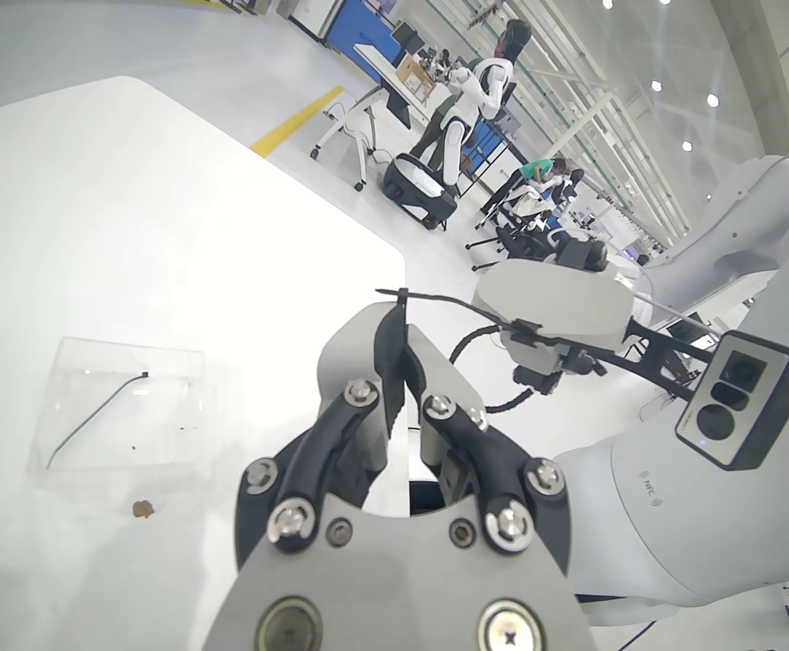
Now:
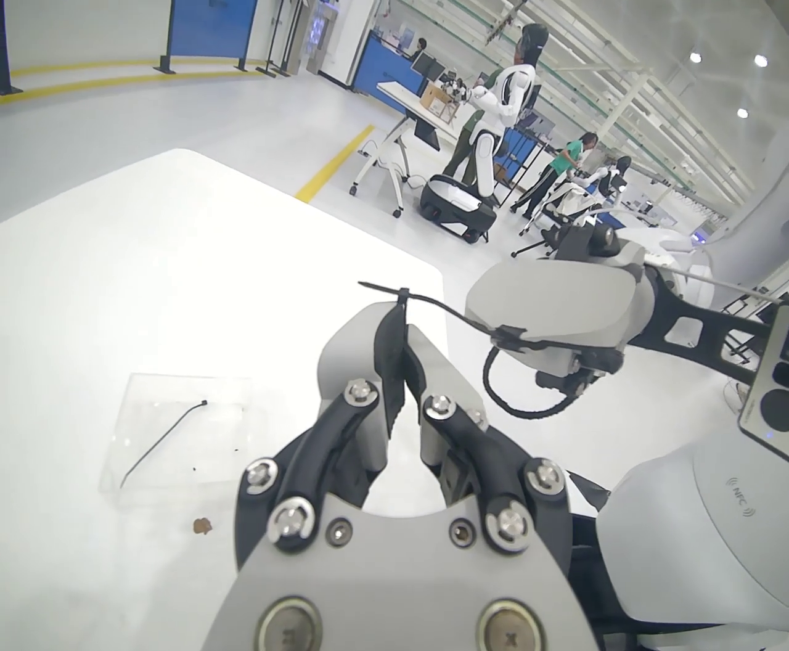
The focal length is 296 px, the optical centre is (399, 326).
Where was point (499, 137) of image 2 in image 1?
[470, 127]
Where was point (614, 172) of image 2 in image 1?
[567, 182]
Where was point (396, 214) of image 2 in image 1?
[357, 187]
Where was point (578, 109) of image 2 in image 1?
[544, 114]
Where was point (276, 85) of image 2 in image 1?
[241, 22]
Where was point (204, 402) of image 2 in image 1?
[145, 374]
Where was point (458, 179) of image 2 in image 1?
[425, 162]
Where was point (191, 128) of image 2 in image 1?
[134, 52]
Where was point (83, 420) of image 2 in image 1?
[0, 386]
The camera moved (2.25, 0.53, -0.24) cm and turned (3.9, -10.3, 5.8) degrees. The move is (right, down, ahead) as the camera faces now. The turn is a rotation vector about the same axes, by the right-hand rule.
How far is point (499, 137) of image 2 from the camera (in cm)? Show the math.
Same point in image 1: (470, 127)
Lens distortion: small
Corrected for the turn = (470, 127) rotated by (-3.9, 10.3, -5.8) degrees = (504, 137)
Shift in x = 504 − 499 = 5 px, too small to triangulate
Estimated depth ≈ 238.1 cm
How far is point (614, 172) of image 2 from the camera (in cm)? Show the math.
Same point in image 1: (567, 182)
Lens distortion: too large to triangulate
Estimated depth ≈ 328.5 cm
